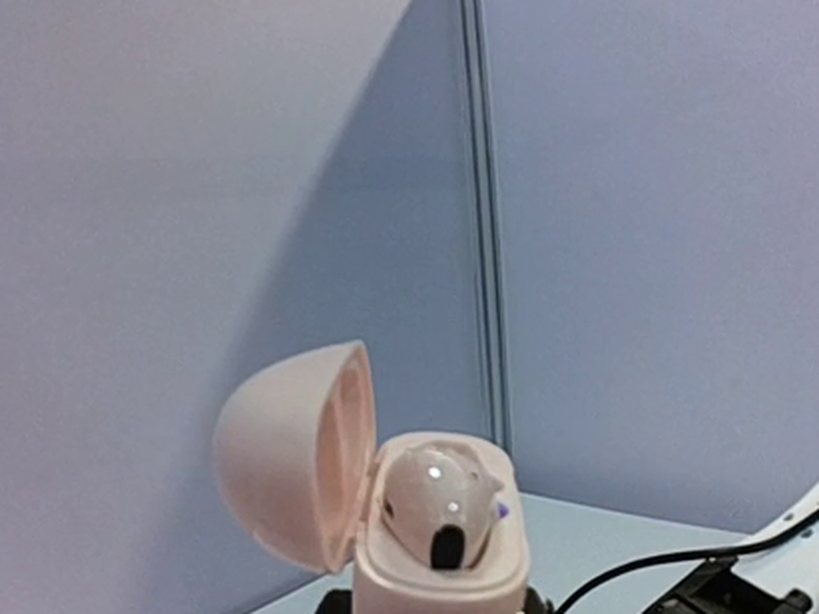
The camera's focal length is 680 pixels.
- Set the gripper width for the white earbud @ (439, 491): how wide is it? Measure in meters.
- Measured across, the white earbud @ (439, 491) comes to 0.013 meters.
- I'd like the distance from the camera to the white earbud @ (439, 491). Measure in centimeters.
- Seen from the camera, the white earbud @ (439, 491) lies at a depth of 7.0 centimeters.
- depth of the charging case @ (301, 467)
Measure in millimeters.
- The charging case @ (301, 467) appears at a camera distance of 74 millimeters.
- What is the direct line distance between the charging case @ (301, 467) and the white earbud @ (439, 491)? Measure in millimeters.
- The straight-line distance between the charging case @ (301, 467) and the white earbud @ (439, 491) is 16 millimeters.
